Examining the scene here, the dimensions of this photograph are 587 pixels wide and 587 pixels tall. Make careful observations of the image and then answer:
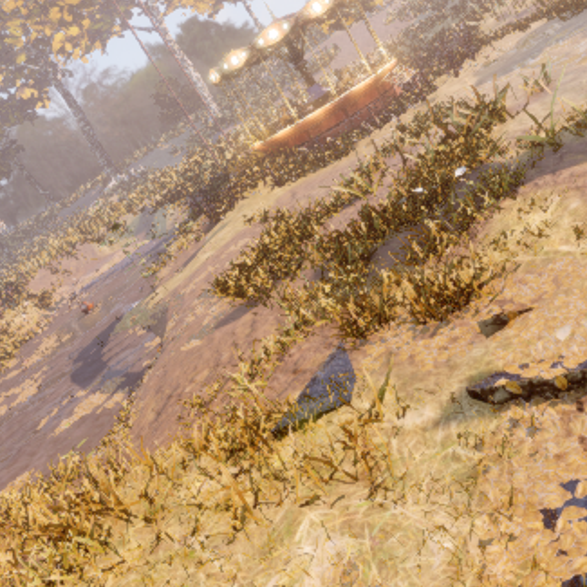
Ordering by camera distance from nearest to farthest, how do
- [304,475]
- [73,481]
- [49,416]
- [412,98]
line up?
[304,475]
[73,481]
[49,416]
[412,98]

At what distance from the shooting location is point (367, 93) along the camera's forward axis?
23772 mm

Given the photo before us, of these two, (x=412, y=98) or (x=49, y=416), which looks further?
(x=412, y=98)

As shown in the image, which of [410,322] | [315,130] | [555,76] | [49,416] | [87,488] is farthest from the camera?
[315,130]

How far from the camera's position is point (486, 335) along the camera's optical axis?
531cm

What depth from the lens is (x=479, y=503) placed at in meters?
4.22

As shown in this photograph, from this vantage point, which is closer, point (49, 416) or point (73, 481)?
point (73, 481)

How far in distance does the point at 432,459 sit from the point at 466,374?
32.5 inches

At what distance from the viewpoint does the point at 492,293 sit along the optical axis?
19.5 feet

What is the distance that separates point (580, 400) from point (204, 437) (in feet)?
12.1

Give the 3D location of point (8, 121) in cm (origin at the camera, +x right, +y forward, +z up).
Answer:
(-3233, 6570, 1974)

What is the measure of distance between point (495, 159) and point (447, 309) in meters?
4.94

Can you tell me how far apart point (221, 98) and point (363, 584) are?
7259 cm

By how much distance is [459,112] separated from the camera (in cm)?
1139

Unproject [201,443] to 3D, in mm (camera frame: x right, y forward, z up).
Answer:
(-948, 6275, -1541)

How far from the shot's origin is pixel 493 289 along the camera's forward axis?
18.9ft

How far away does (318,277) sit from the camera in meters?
9.61

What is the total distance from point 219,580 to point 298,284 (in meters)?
5.77

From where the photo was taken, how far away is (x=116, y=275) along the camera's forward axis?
28.4 metres

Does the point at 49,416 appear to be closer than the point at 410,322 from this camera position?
No

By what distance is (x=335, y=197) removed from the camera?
519 inches

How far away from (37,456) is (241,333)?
206 inches

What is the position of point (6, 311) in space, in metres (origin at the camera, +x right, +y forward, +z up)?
(-14.40, 30.00, -0.77)
